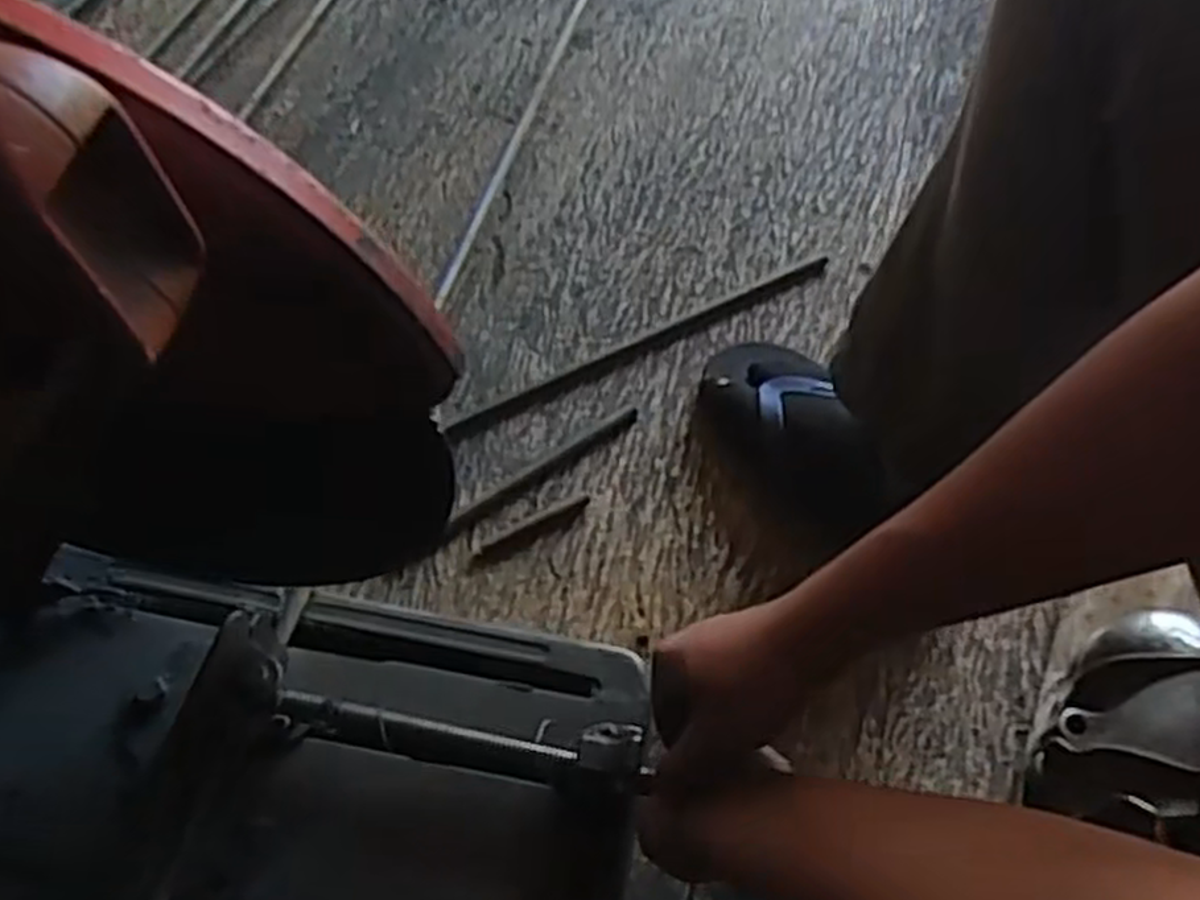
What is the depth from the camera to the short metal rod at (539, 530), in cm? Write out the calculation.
Opposite edges: (475, 557), (591, 497)
True size parallel to the image plane ≈ 9.6 cm
Size in the image = sqrt((591 - 475)^2 + (557 - 497)^2) = 131 px
Focal length ≈ 990 px
Depth = focal length * true size / size in the image = 990 * 9.6 / 131 = 72.5 cm
